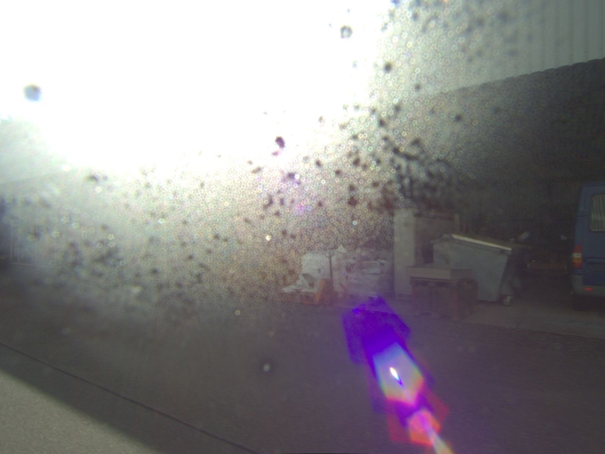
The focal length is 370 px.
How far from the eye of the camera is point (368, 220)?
479 inches

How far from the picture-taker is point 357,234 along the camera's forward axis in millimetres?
11546

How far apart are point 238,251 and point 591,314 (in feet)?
27.1

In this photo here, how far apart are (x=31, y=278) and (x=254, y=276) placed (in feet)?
28.0

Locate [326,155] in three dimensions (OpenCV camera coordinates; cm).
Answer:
(109, -309, 1667)

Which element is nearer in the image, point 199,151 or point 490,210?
point 199,151

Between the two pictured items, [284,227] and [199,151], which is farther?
[199,151]

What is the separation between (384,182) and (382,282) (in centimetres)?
1234

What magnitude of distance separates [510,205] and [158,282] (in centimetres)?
1667

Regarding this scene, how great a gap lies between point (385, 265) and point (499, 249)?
239 cm

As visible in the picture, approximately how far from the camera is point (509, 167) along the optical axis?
1588 cm

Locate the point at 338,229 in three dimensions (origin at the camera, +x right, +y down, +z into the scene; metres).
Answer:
(1.04, 0.07, 10.66)

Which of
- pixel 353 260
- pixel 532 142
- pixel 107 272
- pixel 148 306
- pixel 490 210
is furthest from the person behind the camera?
pixel 490 210

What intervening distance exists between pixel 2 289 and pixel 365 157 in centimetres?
1329

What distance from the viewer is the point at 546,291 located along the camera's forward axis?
9.41 m

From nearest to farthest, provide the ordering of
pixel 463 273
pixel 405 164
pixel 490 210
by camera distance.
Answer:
pixel 463 273 → pixel 405 164 → pixel 490 210

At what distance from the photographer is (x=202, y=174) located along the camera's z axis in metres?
22.3

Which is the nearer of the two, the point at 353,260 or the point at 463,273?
the point at 463,273

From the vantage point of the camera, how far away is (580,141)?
1269 centimetres

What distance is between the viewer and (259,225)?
33.5ft

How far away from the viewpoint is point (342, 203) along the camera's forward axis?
35.6 feet

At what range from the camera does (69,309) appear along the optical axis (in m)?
7.53

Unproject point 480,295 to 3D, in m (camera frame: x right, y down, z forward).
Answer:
(3.59, 1.32, 7.28)
